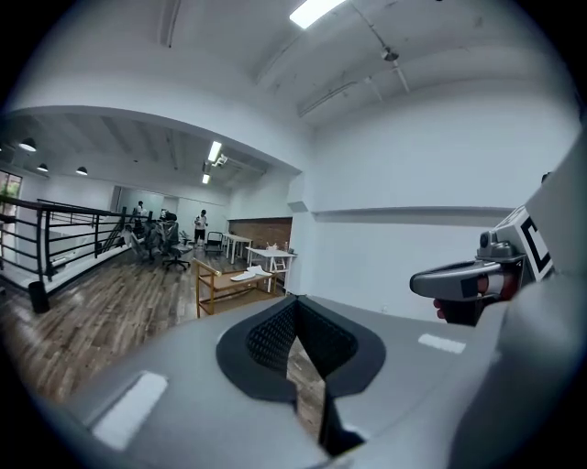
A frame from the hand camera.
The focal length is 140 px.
Quick one: depth of the point @ (246, 275)? The point @ (246, 275) has a depth from the camera of 1.12m.
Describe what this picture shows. A wide-angle view past a grey gripper with black jaws shows a bright white-walled room with a wood-look floor, a black railing, office chairs, tables and people in the background.
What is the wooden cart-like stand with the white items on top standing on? It is standing on the wood-look floor.
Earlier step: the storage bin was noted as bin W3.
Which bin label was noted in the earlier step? The bin label noted was W3.
what is distance of the table @ (271, 256) to the camera The camera sees the table @ (271, 256) at a depth of 1.89m.
